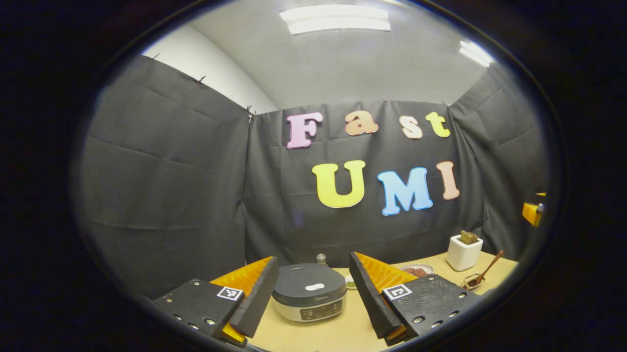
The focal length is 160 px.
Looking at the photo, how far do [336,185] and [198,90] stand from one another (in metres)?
1.394

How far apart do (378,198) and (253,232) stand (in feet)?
3.111

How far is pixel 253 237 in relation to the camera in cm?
104.5

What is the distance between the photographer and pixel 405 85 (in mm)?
2172

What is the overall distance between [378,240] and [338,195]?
43.4 cm

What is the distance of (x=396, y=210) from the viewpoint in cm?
88.7

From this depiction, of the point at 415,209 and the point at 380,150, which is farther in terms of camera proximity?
the point at 380,150

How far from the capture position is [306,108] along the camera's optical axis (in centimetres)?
138.0

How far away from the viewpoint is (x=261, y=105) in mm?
2868

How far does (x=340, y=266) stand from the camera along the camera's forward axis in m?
0.864

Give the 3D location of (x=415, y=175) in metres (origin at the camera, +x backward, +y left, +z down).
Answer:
(-0.914, -0.714, -0.006)

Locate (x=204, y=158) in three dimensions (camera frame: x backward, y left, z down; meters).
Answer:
(-0.876, 0.741, -0.139)

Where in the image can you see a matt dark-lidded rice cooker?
(309,292)

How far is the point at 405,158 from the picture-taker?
3.205 feet

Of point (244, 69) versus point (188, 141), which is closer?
point (188, 141)

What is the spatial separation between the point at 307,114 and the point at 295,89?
2244mm

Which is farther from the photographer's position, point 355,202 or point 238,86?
point 238,86

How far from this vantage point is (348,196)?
3.268 feet
